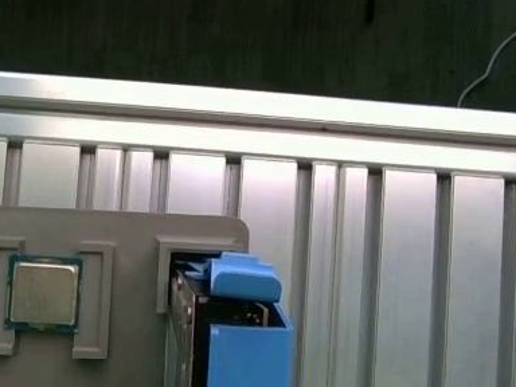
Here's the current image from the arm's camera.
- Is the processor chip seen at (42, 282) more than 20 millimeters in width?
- yes
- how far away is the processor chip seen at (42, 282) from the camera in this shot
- The camera is 10.3 inches from the processor chip seen at (42, 282).
